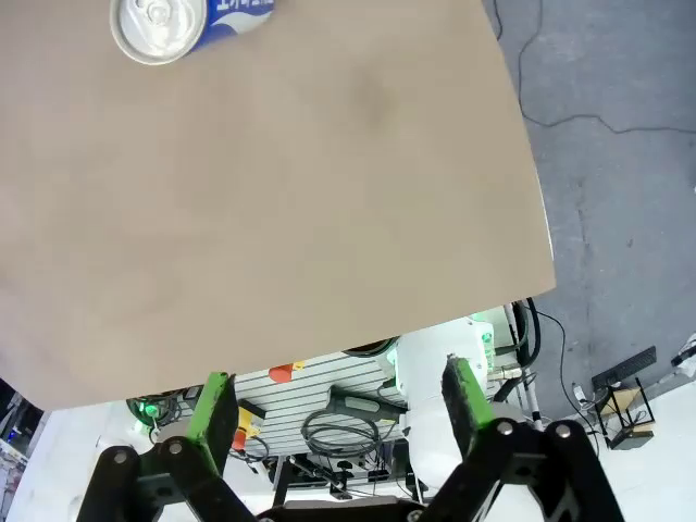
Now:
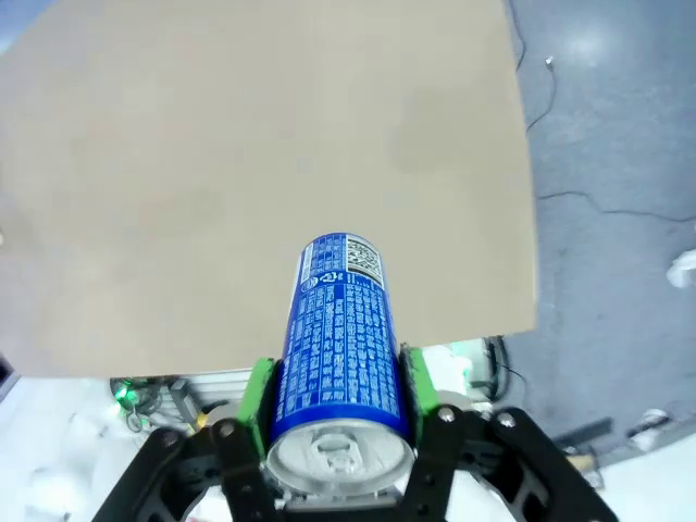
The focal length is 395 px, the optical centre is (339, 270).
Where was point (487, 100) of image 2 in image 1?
[432, 20]
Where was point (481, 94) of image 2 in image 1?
[422, 14]
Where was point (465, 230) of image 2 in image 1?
[441, 184]
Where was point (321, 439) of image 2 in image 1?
out of view
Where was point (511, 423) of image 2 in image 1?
on the gripper
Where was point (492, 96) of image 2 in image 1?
[436, 14]
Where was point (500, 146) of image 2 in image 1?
[462, 74]
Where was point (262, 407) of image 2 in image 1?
on the gripper
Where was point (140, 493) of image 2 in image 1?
on the gripper
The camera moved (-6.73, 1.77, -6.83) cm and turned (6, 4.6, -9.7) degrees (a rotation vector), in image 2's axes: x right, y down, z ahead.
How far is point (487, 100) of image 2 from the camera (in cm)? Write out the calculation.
Same point in image 1: (432, 20)
Lens distortion: too large to triangulate
Depth by eye: about 34.4 cm
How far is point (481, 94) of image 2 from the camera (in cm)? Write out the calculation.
Same point in image 1: (422, 14)
Lens distortion: too large to triangulate
Depth by eye: about 34.3 cm
